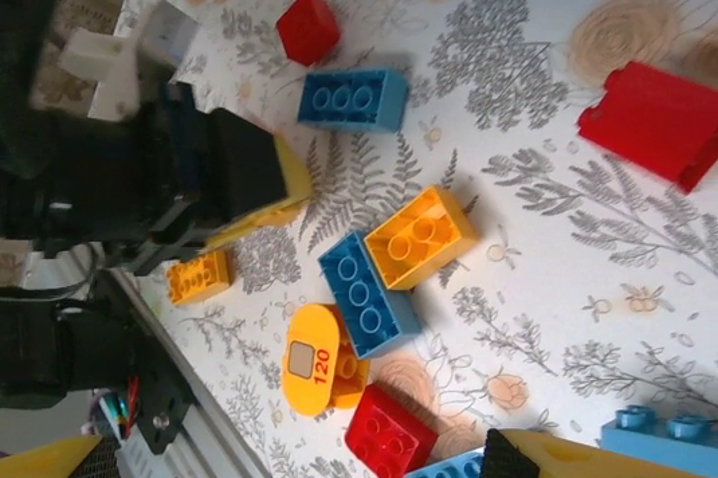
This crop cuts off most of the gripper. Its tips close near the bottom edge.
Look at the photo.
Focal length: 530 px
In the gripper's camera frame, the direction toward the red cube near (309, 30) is up.
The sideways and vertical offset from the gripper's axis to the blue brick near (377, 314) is 2 inches right and 3 inches down.
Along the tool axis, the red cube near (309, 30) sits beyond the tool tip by 11 inches.
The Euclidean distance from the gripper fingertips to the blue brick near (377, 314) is 7 inches.
